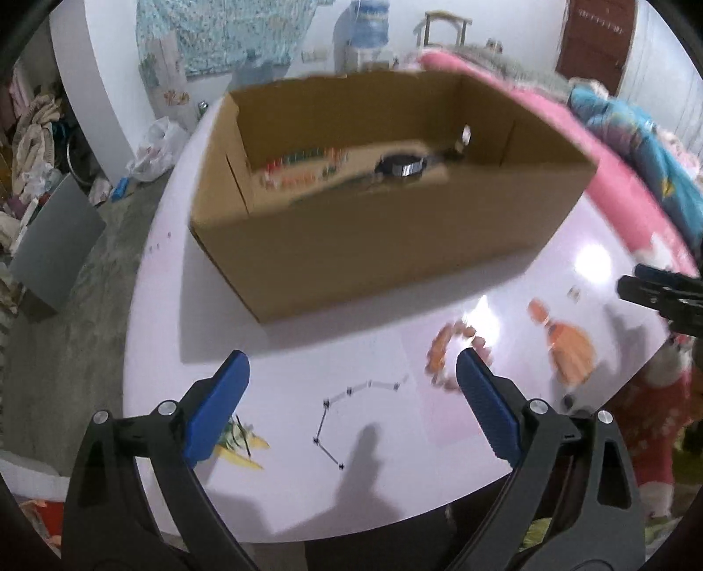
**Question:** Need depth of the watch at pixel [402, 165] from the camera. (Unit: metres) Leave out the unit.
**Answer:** 0.280

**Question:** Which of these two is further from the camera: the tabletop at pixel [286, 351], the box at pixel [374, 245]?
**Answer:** tabletop

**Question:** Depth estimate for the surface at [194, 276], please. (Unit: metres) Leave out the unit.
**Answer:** 0.223

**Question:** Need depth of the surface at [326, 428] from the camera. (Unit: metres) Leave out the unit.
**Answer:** 0.160

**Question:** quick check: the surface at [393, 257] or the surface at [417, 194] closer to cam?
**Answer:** surface at [417, 194]

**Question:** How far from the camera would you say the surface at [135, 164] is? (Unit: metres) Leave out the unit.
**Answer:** 1.004

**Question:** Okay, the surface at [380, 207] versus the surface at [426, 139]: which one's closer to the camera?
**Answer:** surface at [380, 207]

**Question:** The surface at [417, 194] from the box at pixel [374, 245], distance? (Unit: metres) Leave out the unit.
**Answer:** 0.041

